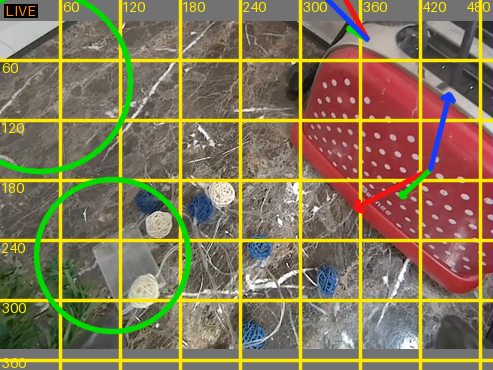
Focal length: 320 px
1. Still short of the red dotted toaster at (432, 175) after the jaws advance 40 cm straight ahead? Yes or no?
No.
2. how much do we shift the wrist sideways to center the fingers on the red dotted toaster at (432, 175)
Right by 13.1 cm.
